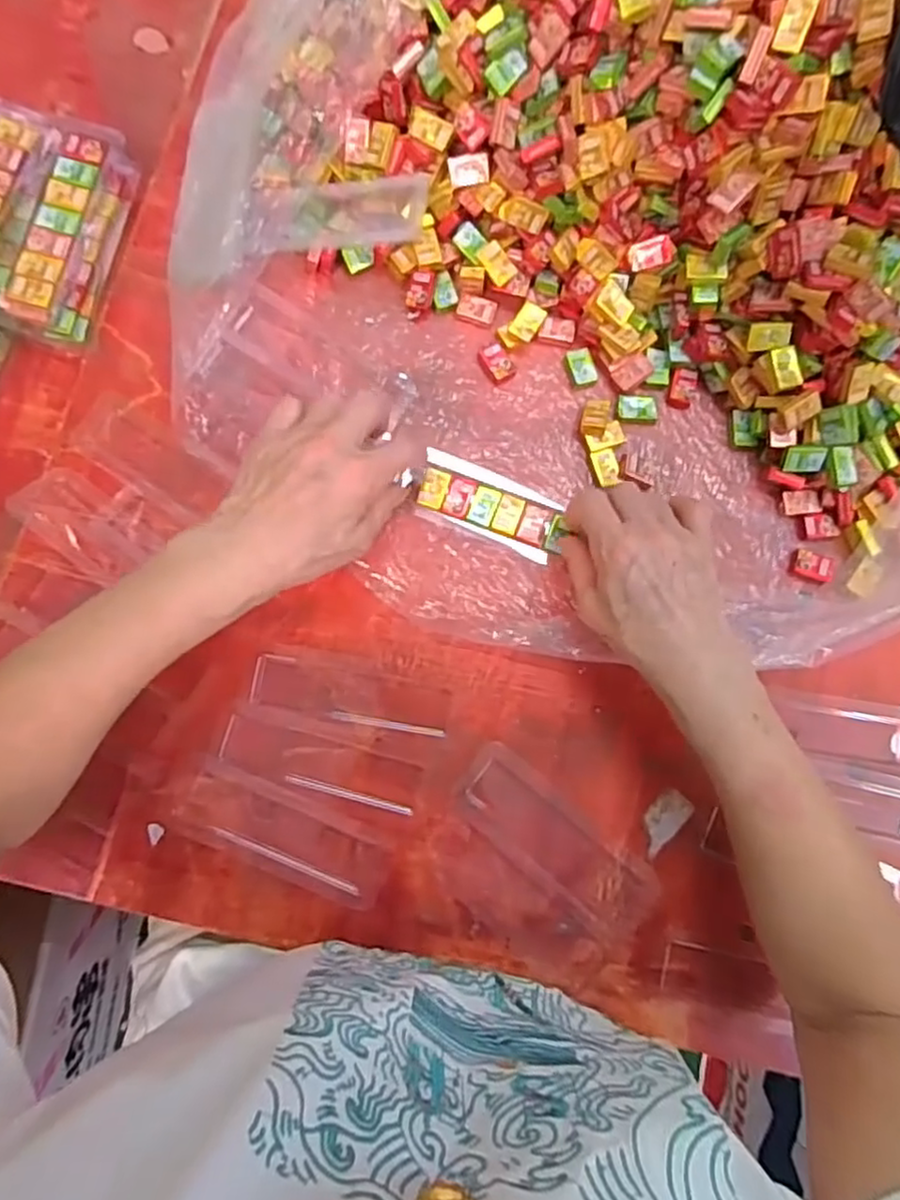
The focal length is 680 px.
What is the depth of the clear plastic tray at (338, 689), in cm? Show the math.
Endpoints: (253, 670), (449, 714)
Actual span ≈ 12.6 cm
Span in the image = √((449 - 253)² + (714 - 670)²) = 201 px
Depth = focal length · actual span / span in the image = 680 · 12.6 / 201 = 42.6 cm
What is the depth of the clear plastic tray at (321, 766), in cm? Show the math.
Endpoints: (230, 719), (418, 795)
Actual span ≈ 12.5 cm
Span in the image = √((418 - 230)² + (795 - 719)²) = 203 px
Depth = focal length · actual span / span in the image = 680 · 12.5 / 203 = 41.9 cm
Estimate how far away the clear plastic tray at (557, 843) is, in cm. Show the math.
Endpoints: (468, 772), (642, 920)
Actual span ≈ 14.3 cm
Span in the image = √((642 - 468)² + (920 - 772)²) = 228 px
Depth = focal length · actual span / span in the image = 680 · 14.3 / 228 = 42.6 cm
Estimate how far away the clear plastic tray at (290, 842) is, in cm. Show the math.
Endpoints: (173, 785), (385, 880)
Actual span ≈ 14.1 cm
Span in the image = √((385 - 173)² + (880 - 785)²) = 232 px
Depth = focal length · actual span / span in the image = 680 · 14.1 / 232 = 41.3 cm
